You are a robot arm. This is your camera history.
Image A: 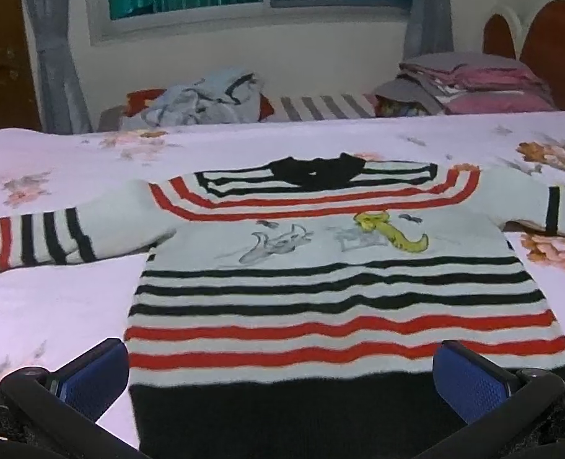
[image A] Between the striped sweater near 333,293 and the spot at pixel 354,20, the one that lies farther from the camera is the spot at pixel 354,20.
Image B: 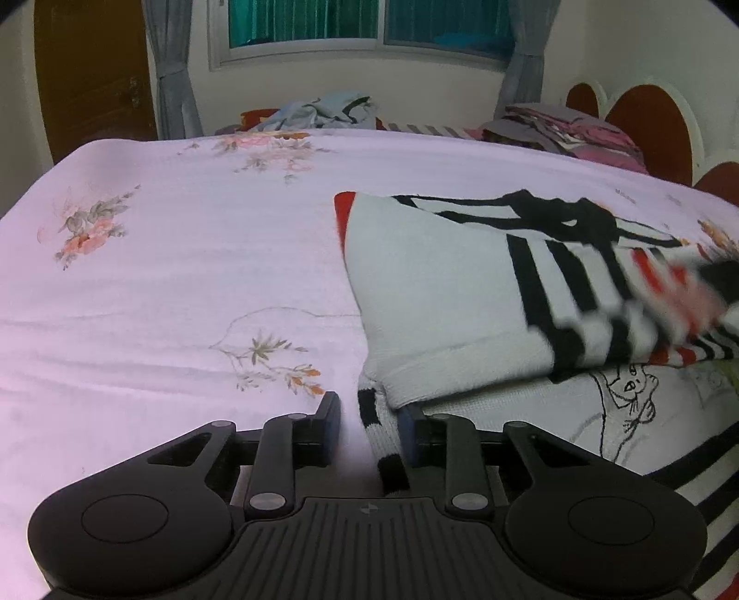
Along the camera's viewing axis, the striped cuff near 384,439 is 14 cm out.
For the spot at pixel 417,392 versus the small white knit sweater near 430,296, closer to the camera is the spot at pixel 417,392.
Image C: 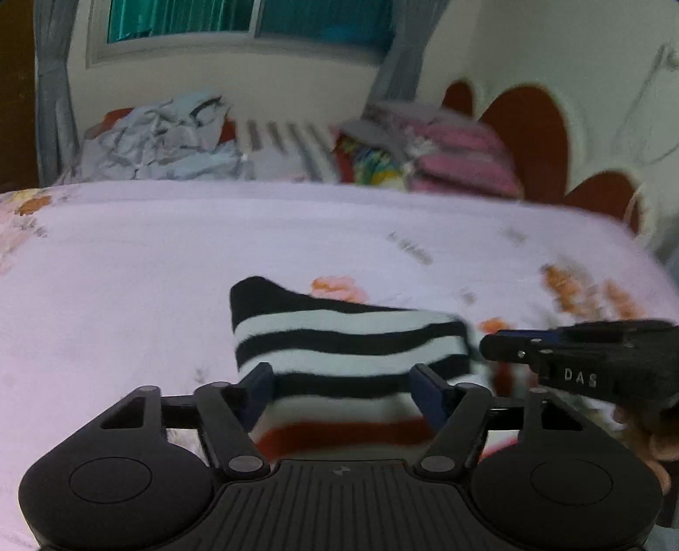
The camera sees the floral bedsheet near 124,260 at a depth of 28 cm.
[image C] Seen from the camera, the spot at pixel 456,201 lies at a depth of 52 cm.
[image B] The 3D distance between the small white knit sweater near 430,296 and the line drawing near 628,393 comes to 14 cm.
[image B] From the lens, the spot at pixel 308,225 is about 27 cm away.
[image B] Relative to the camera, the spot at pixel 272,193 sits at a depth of 31 cm.
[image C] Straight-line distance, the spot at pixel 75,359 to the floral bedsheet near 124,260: 12 cm.
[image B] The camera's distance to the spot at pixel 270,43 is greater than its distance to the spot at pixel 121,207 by 101 cm.
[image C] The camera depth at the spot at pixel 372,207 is 44 cm.
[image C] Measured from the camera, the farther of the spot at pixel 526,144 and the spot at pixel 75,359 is the spot at pixel 526,144.
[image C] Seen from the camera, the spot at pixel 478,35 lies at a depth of 143 cm.
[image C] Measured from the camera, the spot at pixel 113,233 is 30 cm away.
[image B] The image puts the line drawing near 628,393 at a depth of 17 cm.
